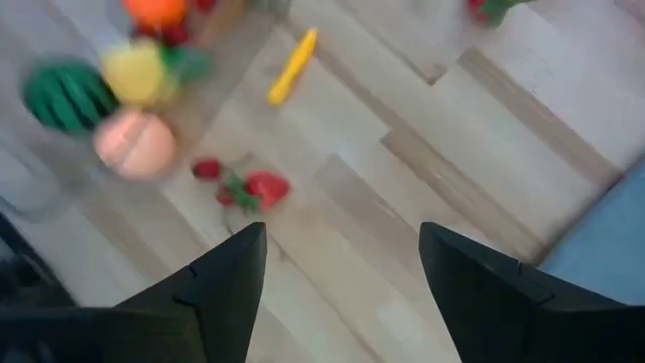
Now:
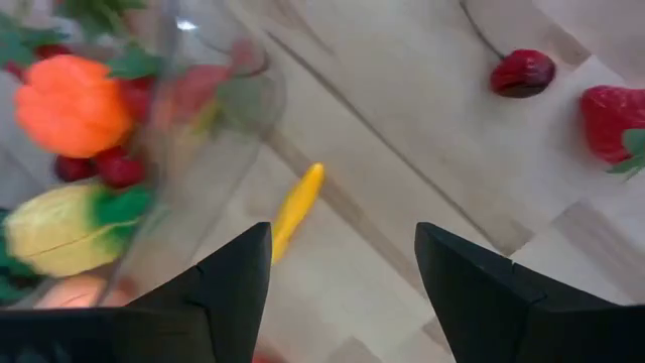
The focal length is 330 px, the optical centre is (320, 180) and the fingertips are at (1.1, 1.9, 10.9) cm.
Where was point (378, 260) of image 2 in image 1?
[351, 96]
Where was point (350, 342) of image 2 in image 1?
[330, 157]
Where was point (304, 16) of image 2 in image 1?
out of view
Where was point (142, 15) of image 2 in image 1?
out of view
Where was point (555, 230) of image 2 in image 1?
[459, 66]
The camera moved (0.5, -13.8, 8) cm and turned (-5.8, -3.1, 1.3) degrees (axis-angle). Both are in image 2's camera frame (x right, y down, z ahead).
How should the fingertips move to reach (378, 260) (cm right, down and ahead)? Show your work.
In image 1: (351, 96)
Lens distortion: small
Without the rotation = (351, 96) rotated by (5.8, 3.1, -1.3) degrees = (368, 58)
Shift in y = 58 - 260 = -202 px
Pixels from centre = 58 - 180 = -122 px
Depth = (focal length × move down - pixels from centre × move ahead) / shift = (330 × (-13.8) - (-122) × 8) / (-202) = (-4554 - (-976)) / (-202) = -3578 / (-202) = 17.7 cm
Right of the camera = (x - centre x) × depth / focal length = (378 - 320) × 17.7 / 330 = 3.1 cm
Down from the camera = (y - centre y) × depth / focal length = (260 - 180) × 17.7 / 330 = 4.3 cm
Offset = (right, down, depth) - fingertips = (3.1, 4.3, 17.7) - (1.1, 1.9, 10.9) = (2.0, 2.4, 6.8) cm
Would the fingertips close on that exact spot? no
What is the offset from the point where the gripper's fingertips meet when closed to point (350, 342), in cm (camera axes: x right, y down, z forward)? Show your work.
In image 1: (330, 157)
Lens distortion: small
Without the rotation = (330, 157) rotated by (5.8, 3.1, -1.3) degrees = (347, 123)
Shift in y = 123 - 342 = -219 px
Pixels from centre = 123 - 180 = -57 px
Depth = (focal length × move down - pixels from centre × move ahead) / shift = (330 × (-13.8) - (-57) × 8) / (-219) = (-4554 - (-456)) / (-219) = -4098 / (-219) = 18.7 cm
Right of the camera = (x - centre x) × depth / focal length = (350 - 320) × 18.7 / 330 = 1.7 cm
Down from the camera = (y - centre y) × depth / focal length = (342 - 180) × 18.7 / 330 = 9.2 cm
Offset = (right, down, depth) - fingertips = (1.7, 9.2, 18.7) - (1.1, 1.9, 10.9) = (0.6, 7.3, 7.8) cm
Would the fingertips close on that exact spot? no
